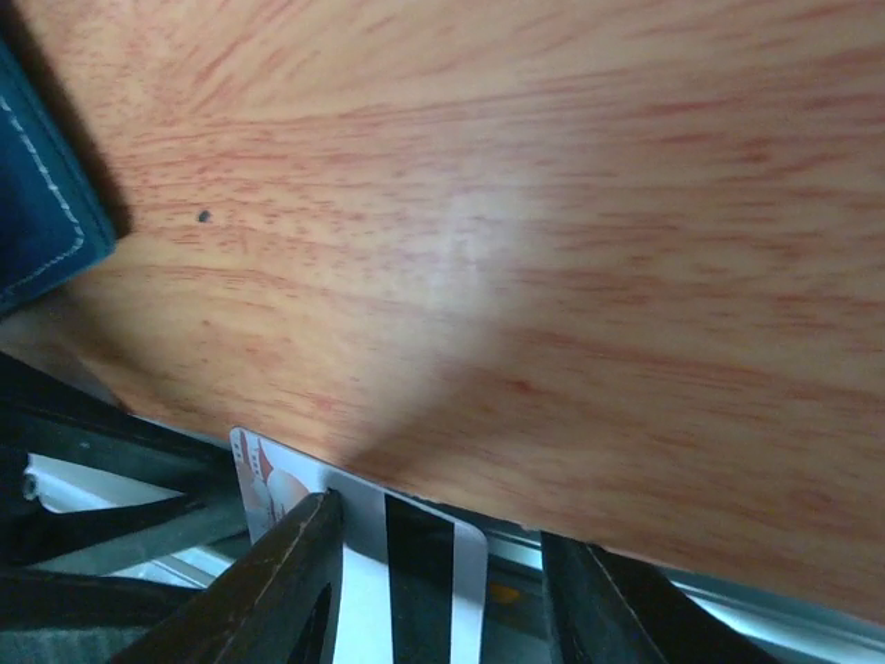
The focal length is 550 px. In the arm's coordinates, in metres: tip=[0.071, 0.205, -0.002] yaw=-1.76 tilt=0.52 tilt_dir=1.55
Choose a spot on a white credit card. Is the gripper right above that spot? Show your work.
White credit card: pixel (412, 588)
Where the gripper would land: (441, 520)
Offset right in the picture ≈ -0.002 m
Offset up in the picture ≈ -0.014 m
Picture right, in the arm's axes = (cos(yaw), sin(yaw)) = (cos(-1.76), sin(-1.76)) = (-0.188, -0.982)
Picture up, in the arm's axes = (-sin(yaw), cos(yaw)) = (0.982, -0.188)
Move = offset right × picture right + offset up × picture up = -0.002 × (-0.188, -0.982) + (-0.014) × (0.982, -0.188) = (-0.013, 0.005) m
Goal = tip + move = (0.071, 0.205) + (-0.013, 0.005) = (0.058, 0.210) m
Distance to move = √((-0.013)² + 0.005²) = 0.014 m
Lined up (within 0.02 m)? 0.014 < 0.02, so yes
